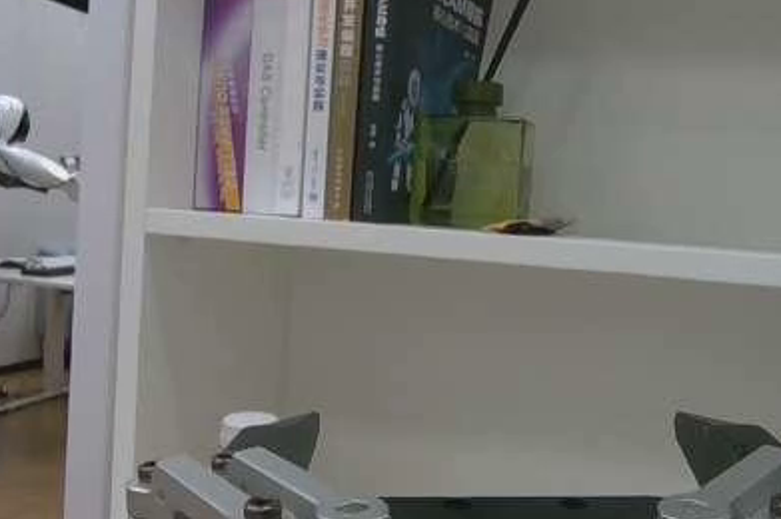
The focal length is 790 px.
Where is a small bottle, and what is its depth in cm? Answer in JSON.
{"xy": [470, 152], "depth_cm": 61.6}
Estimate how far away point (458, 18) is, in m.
0.673
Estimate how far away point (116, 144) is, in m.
0.838
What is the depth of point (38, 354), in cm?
434.0
